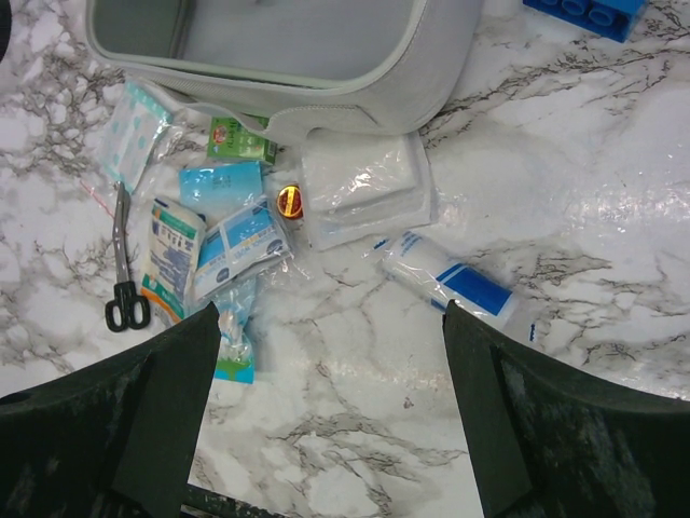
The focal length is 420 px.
[INFO] TCP lateral offset to the blue brick at (611, 18): right: 147 mm
[INFO] required lateral move for the wipe packet at (178, 231): left
[INFO] forward distance from the jaw tips along the approach axis to the wipe packet at (178, 231): 162 mm
[INFO] forward gripper travel left to the blue brick at (611, 18): 158 mm
